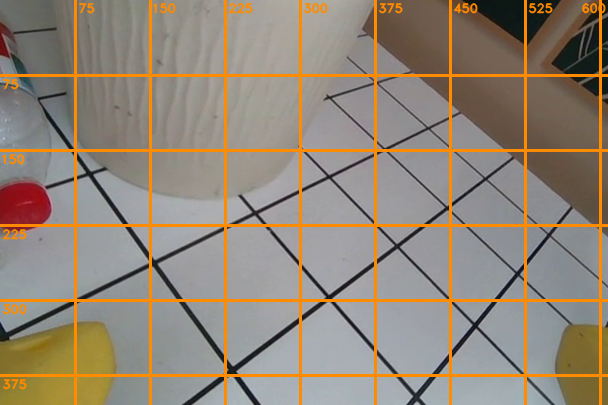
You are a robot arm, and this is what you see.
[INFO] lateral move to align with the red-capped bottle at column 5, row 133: left by 25 cm
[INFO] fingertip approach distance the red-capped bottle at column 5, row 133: 25 cm
